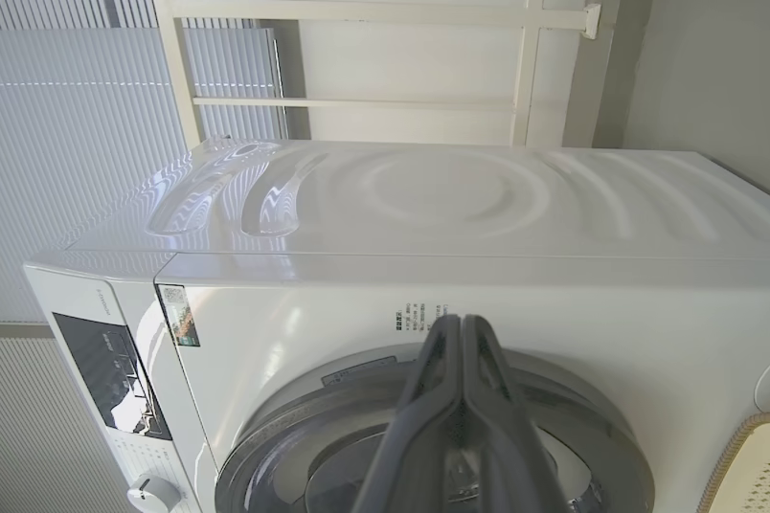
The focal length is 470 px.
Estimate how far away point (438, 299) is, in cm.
37.0
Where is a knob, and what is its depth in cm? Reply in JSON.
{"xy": [155, 495], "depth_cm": 42.5}
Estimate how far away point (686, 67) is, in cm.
83.8
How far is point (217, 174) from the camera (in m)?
0.502
